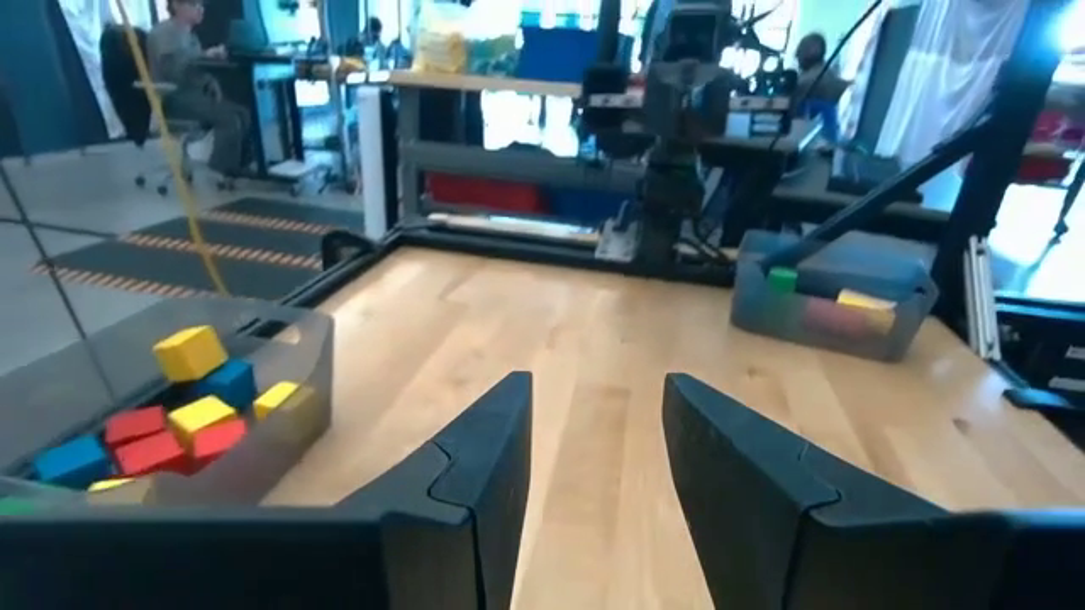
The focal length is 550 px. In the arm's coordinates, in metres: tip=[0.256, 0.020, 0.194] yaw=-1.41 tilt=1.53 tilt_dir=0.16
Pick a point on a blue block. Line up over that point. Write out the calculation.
Blue block: at (228, 383)
Going straight down, the gripper lands: below the image
Offset right in the image ≈ -0.241 m
Offset up in the image ≈ 0.264 m
Image right, in the arm's axes = (cos(yaw), sin(yaw)) = (cos(-1.41), sin(-1.41)) = (0.160, -0.987)
Image up, in the arm's axes = (-sin(yaw), cos(yaw)) = (0.987, 0.160)
Move = offset right × image right + offset up × image up = -0.241 × (0.160, -0.987) + 0.264 × (0.987, 0.160) = (0.222, 0.280) m
Goal = tip + move = (0.256, 0.020) + (0.222, 0.280) = (0.478, 0.300) m
Length of the move = √(0.222² + 0.280²) = 0.357 m
Lined up to begin with (within 0.02 m)? 0.357 ≥ 0.02, so no
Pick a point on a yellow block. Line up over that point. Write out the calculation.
Yellow block: at (190, 353)
Going straight down, the gripper lands: below the image
Offset right in the image ≈ -0.264 m
Offset up in the image ≈ 0.264 m
Image right, in the arm's axes = (cos(yaw), sin(yaw)) = (cos(-1.41), sin(-1.41)) = (0.160, -0.987)
Image up, in the arm's axes = (-sin(yaw), cos(yaw)) = (0.987, 0.160)
Move = offset right × image right + offset up × image up = -0.264 × (0.160, -0.987) + 0.264 × (0.987, 0.160) = (0.218, 0.303) m
Goal = tip + move = (0.256, 0.020) + (0.218, 0.303) = (0.474, 0.323) m
Length of the move = √(0.218² + 0.303²) = 0.373 m
Lined up to begin with (within 0.02 m)? 0.373 ≥ 0.02, so no
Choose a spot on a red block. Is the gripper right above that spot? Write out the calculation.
Red block: at (133, 424)
Going straight down, the gripper lands: below the image
Offset right in the image ≈ -0.272 m
Offset up in the image ≈ 0.205 m
Image right, in the arm's axes = (cos(yaw), sin(yaw)) = (cos(-1.41), sin(-1.41)) = (0.160, -0.987)
Image up, in the arm's axes = (-sin(yaw), cos(yaw)) = (0.987, 0.160)
Move = offset right × image right + offset up × image up = -0.272 × (0.160, -0.987) + 0.205 × (0.987, 0.160) = (0.159, 0.301) m
Goal = tip + move = (0.256, 0.020) + (0.159, 0.301) = (0.415, 0.321) m
Length of the move = √(0.159² + 0.301²) = 0.340 m
Lined up (within 0.02 m)? 0.340 ≥ 0.02, so no
